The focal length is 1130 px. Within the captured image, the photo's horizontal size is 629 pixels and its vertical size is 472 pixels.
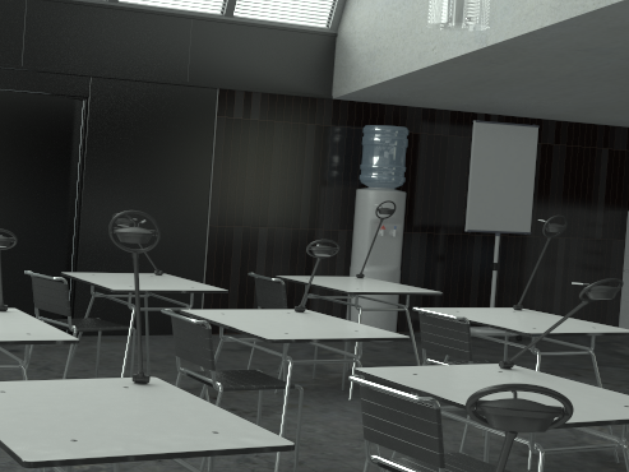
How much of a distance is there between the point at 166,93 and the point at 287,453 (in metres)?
4.06

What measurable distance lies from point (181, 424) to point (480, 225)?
23.6 ft

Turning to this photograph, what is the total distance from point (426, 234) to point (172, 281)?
3902 millimetres

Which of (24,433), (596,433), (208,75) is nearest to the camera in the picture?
(24,433)

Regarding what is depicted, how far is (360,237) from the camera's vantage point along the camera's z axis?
9.38m

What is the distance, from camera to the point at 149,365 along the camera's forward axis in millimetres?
7523

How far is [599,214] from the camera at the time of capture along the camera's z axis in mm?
11171

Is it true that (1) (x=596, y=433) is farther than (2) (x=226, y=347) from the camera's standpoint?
No

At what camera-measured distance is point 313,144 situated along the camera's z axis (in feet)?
31.0

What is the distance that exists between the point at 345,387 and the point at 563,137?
181 inches

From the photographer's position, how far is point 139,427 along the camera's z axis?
2897 millimetres

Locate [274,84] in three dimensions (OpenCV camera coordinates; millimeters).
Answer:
(-325, -1237, 9217)

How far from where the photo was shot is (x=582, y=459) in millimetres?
5797

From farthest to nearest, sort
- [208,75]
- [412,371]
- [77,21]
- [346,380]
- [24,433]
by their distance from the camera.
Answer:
1. [208,75]
2. [77,21]
3. [346,380]
4. [412,371]
5. [24,433]

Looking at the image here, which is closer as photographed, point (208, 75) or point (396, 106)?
point (208, 75)

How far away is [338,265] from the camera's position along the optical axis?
31.8 feet

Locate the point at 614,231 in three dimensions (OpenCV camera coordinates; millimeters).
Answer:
(2897, -51, 11298)

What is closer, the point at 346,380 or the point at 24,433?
the point at 24,433

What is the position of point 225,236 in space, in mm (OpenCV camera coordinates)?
(-721, 5, 9088)

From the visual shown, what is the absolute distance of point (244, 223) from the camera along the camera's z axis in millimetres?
9170

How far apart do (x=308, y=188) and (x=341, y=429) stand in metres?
3.68

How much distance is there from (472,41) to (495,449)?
10.6 feet

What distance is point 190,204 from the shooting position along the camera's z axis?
893 centimetres
